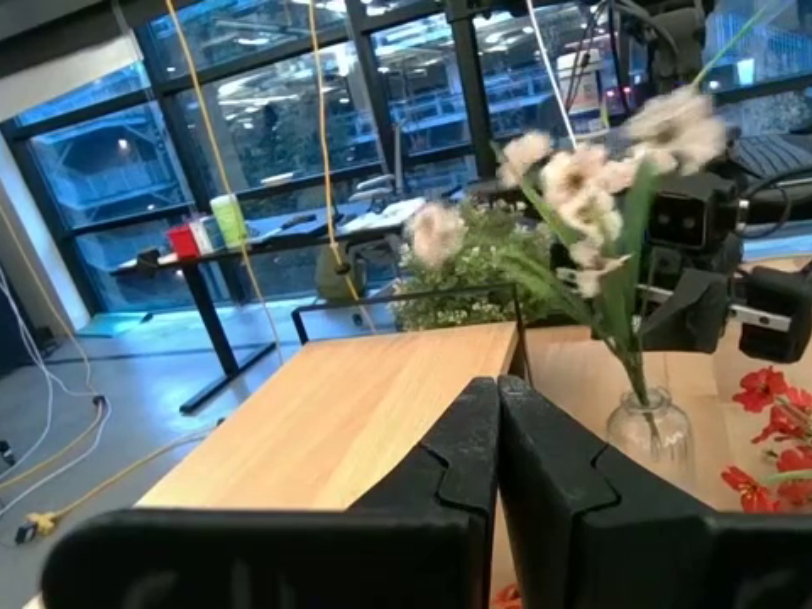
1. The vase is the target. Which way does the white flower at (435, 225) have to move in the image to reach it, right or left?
right
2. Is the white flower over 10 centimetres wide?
No.
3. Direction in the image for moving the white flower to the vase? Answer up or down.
down
